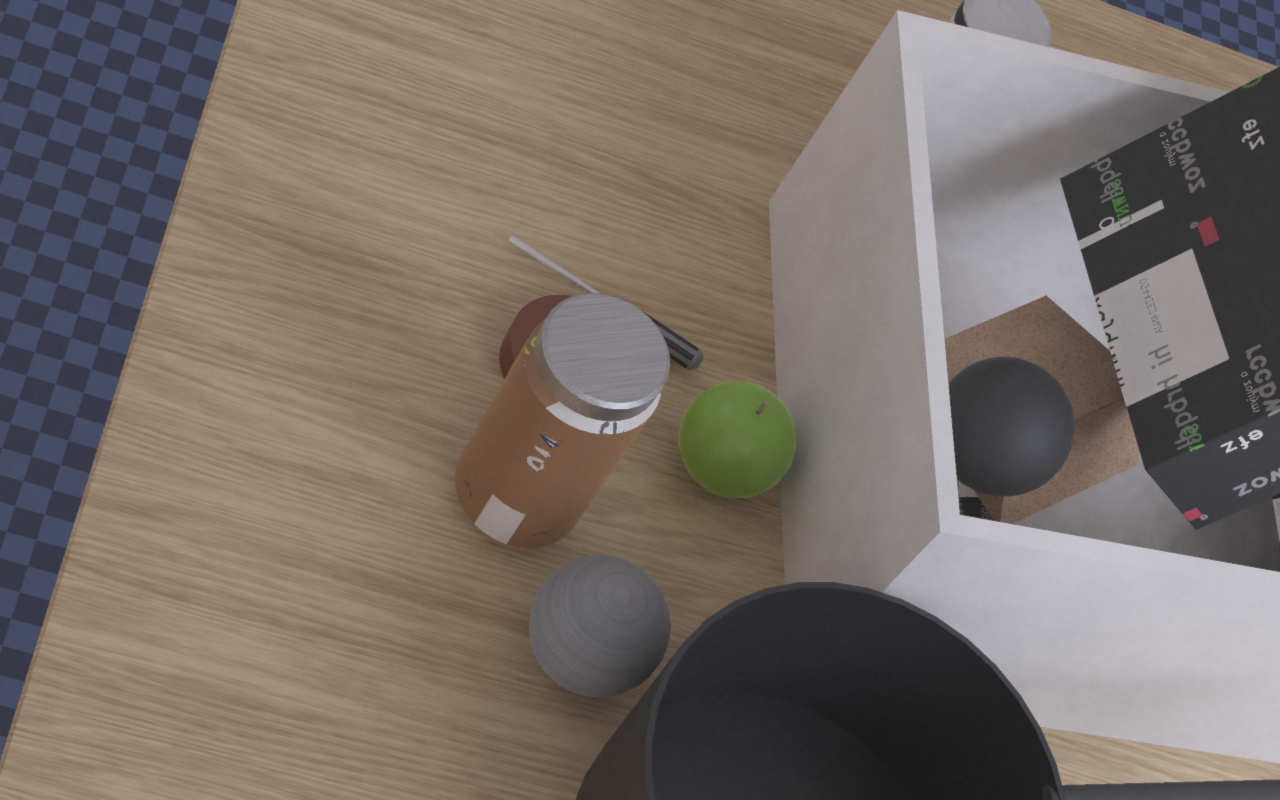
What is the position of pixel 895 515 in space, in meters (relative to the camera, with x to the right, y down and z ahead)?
(0.117, 0.053, 1.084)

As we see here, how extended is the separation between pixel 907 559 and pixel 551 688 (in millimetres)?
186

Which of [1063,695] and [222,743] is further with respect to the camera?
[1063,695]

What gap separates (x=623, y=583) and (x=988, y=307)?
353 millimetres

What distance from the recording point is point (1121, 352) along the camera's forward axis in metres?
1.138

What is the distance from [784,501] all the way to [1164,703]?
216 mm

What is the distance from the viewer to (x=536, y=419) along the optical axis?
3.505 ft

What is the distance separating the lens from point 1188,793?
1.064 meters

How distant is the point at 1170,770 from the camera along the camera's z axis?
122.4 centimetres

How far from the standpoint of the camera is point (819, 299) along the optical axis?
4.022 feet

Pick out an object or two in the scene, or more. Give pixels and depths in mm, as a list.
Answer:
- ball (599,626): 1078 mm

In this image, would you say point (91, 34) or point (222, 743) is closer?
point (222, 743)

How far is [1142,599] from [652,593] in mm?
226

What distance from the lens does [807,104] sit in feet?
4.520

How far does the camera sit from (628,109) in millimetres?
1328

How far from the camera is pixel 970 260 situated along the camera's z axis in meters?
1.355

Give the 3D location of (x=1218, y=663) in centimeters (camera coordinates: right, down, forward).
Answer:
(28.1, 12.8, 114.8)
